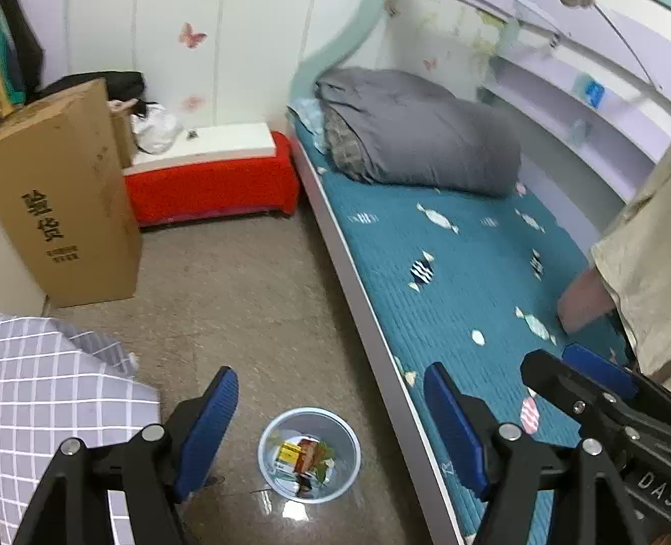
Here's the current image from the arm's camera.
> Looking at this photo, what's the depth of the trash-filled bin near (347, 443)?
71.1 centimetres
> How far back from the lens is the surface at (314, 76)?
128.9 centimetres
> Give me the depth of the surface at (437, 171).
109.5 centimetres
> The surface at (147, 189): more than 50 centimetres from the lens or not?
yes
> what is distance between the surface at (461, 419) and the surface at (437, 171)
115.6 centimetres
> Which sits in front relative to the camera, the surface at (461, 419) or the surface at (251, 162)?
the surface at (461, 419)
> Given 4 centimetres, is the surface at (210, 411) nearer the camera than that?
no
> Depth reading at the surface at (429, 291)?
81.8 centimetres
